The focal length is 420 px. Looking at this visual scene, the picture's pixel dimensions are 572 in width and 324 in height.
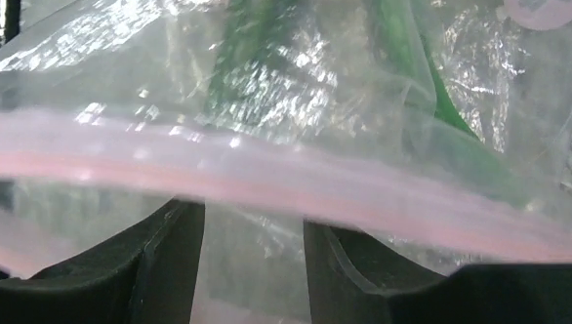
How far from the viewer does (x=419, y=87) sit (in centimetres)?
21.0

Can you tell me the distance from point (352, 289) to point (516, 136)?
7.04 inches

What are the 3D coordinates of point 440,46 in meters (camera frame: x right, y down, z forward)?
(0.076, -0.057, 0.209)

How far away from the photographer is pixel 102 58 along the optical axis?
0.727 feet

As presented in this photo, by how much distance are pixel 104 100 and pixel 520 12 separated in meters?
0.216

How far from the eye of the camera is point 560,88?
20.6 cm

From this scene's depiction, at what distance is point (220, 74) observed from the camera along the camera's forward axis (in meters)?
0.215

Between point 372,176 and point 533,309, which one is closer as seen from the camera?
point 533,309

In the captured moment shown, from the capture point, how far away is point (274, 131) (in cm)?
21.2

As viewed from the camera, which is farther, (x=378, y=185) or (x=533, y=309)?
(x=378, y=185)

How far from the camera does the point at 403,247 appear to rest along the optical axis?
214mm

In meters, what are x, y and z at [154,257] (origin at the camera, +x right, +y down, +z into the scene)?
(-0.027, 0.019, 0.085)

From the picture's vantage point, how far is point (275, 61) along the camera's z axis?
0.212 meters

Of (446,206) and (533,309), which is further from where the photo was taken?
(446,206)

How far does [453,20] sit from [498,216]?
9.8 cm

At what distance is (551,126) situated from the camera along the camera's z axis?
0.677ft

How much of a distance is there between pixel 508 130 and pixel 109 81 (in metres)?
0.204

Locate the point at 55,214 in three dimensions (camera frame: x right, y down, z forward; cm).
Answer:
(-12.6, 2.8, 22.6)

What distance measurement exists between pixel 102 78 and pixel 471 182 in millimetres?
198

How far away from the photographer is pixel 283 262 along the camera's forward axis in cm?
21.7

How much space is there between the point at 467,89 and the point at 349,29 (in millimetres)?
64
